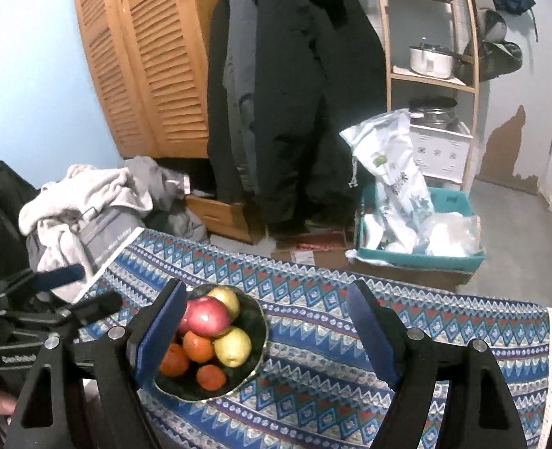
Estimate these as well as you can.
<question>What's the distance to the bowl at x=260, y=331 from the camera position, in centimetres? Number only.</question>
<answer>38.8</answer>
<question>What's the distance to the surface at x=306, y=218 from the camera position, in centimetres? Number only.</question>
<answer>100.4</answer>
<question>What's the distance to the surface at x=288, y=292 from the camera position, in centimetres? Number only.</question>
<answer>47.9</answer>
